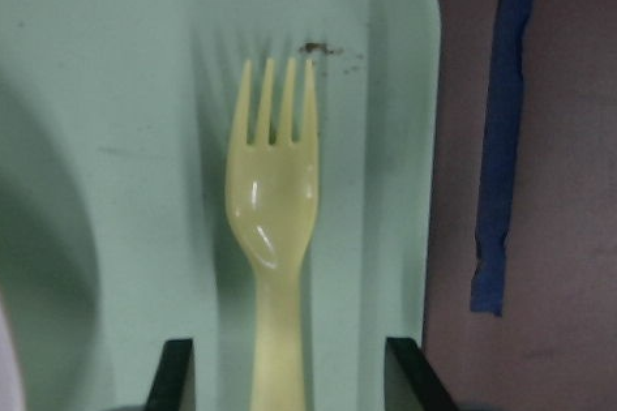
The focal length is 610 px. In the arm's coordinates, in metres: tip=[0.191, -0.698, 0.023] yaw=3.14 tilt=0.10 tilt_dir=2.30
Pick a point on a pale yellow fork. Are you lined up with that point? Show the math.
Pale yellow fork: at (271, 176)
Where the gripper would land: (278, 333)
Error right in the picture ~ -0.002 m
Error up in the picture ~ 0.049 m
Picture right, in the arm's axes = (cos(yaw), sin(yaw)) = (cos(3.14), sin(3.14)) = (-1.000, 0.002)
Picture up, in the arm's axes = (-sin(yaw), cos(yaw)) = (-0.002, -1.000)
Move = error right * picture right + error up * picture up = -0.002 * (-1.000, 0.002) + 0.049 * (-0.002, -1.000) = (0.002, -0.049) m
Goal = tip + move = (0.191, -0.698) + (0.002, -0.049) = (0.193, -0.747) m
Distance to move = sqrt(0.002**2 + (-0.049)**2) = 0.049 m
Lined up (within 0.02 m)? 0.049 >= 0.02, so no
